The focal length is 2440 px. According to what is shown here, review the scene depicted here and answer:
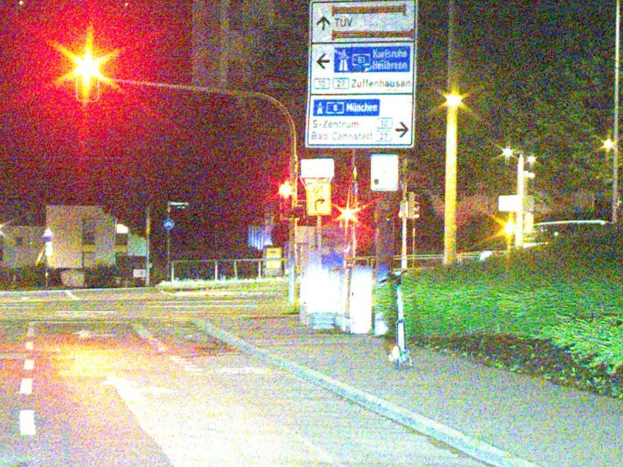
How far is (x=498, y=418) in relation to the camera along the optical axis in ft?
72.4

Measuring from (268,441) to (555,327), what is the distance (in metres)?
13.9

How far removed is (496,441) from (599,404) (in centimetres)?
417

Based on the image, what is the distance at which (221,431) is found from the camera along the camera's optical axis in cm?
2057

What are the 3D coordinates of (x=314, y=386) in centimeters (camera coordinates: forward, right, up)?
(2796, 4, -174)

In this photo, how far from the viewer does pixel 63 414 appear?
22076mm

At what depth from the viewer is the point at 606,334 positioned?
2942 centimetres

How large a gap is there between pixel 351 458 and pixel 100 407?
16.3 ft

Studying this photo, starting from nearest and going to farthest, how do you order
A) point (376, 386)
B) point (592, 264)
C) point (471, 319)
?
point (376, 386)
point (592, 264)
point (471, 319)

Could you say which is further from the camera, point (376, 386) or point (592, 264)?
point (592, 264)

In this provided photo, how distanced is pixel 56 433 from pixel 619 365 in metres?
9.90

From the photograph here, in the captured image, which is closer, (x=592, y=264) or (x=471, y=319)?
(x=592, y=264)

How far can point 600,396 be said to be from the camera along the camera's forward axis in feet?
81.0

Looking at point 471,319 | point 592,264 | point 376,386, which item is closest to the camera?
point 376,386

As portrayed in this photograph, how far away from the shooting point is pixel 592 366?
91.9 feet

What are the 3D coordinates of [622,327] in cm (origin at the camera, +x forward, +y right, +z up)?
(2938, 373, -112)

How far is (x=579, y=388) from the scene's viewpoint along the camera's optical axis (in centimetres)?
2558

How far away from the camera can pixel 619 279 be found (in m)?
31.4

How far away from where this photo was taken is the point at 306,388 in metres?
27.3

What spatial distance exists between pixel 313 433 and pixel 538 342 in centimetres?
1205

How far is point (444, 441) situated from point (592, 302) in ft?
39.7

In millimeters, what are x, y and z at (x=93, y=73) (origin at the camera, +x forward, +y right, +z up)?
(57315, -5115, 3739)
